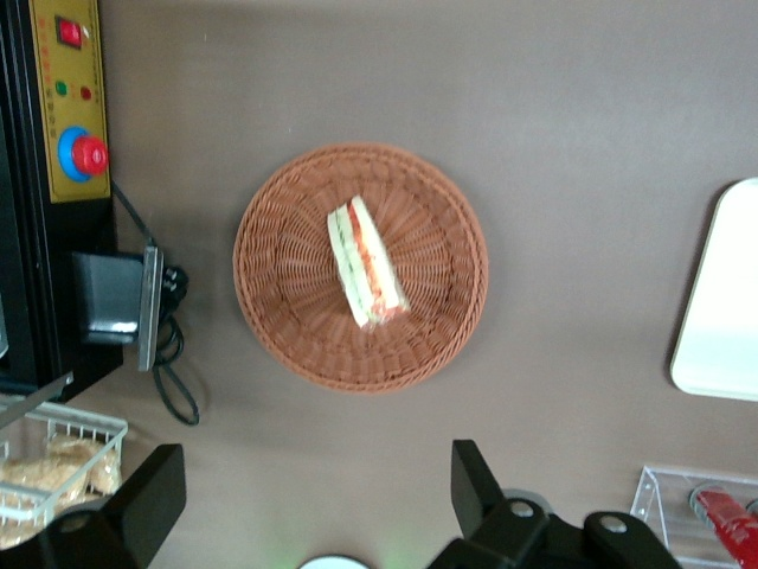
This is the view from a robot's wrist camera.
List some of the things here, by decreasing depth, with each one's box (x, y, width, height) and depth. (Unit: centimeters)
- white wire basket: [0, 396, 128, 135], 69.2 cm
- packaged bread: [47, 434, 75, 60], 65.3 cm
- clear plastic container: [630, 466, 128, 103], 62.6 cm
- packaged bread: [0, 456, 88, 47], 61.2 cm
- brown wicker basket: [233, 143, 255, 251], 58.5 cm
- white plastic tray: [672, 178, 86, 223], 56.6 cm
- red soda can: [689, 482, 69, 87], 55.0 cm
- black machine: [0, 0, 123, 401], 48.3 cm
- wrapped sandwich: [327, 196, 82, 134], 46.5 cm

